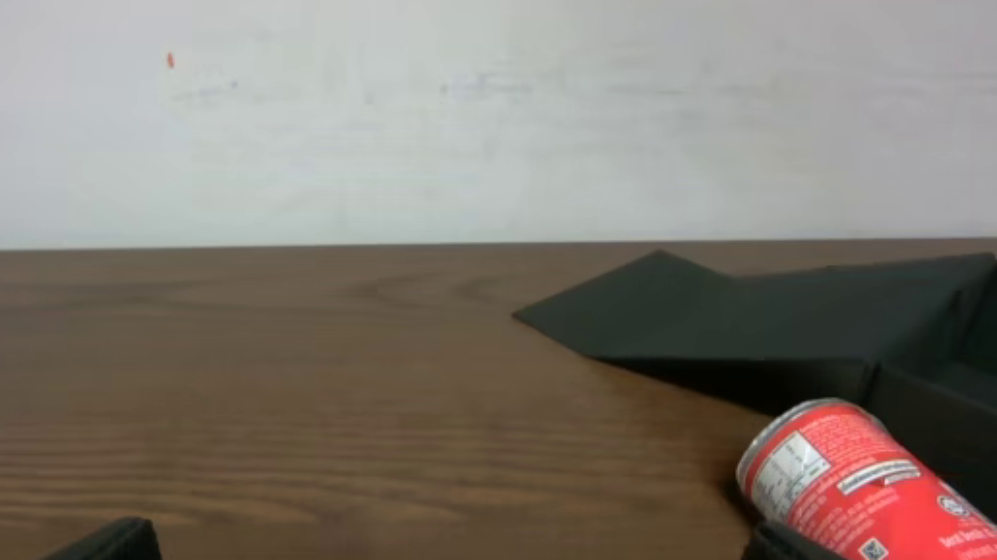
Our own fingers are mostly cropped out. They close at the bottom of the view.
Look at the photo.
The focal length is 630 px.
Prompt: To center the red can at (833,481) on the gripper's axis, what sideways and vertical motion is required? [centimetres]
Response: Right 16.5 cm, down 10.2 cm.

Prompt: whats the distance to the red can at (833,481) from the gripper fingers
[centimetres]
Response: Around 23.8 cm.

